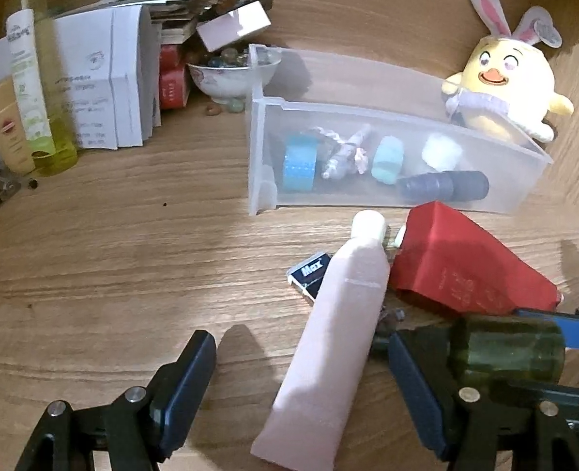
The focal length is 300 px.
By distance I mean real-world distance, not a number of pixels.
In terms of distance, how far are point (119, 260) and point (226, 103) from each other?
22.0cm

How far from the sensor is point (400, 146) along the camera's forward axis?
0.17 meters

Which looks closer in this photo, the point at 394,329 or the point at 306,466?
the point at 306,466

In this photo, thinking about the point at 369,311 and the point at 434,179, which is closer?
the point at 369,311

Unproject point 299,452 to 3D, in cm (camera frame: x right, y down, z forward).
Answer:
(0.3, 7.8, 8.7)

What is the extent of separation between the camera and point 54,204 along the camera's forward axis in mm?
182

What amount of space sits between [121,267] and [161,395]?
0.11 metres

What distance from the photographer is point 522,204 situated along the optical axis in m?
0.26

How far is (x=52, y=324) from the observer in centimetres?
12.0

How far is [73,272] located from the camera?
5.71 inches

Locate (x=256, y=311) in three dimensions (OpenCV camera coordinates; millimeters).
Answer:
(-16, 37, 144)

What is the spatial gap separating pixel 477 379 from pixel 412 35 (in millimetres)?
449

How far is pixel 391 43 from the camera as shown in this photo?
35.1 centimetres

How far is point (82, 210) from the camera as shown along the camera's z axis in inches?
7.13

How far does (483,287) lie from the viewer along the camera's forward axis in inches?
5.23

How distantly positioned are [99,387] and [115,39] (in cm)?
23.6

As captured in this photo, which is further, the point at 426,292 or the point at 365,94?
the point at 365,94

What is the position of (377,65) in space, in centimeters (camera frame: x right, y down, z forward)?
(8.9, -17.9, 26.6)

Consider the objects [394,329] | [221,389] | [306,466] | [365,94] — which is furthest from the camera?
[365,94]

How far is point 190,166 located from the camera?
224 millimetres

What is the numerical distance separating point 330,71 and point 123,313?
0.28 m

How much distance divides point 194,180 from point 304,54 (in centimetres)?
16.4

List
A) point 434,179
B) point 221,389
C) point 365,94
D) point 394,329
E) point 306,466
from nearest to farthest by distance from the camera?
point 306,466 < point 221,389 < point 394,329 < point 434,179 < point 365,94
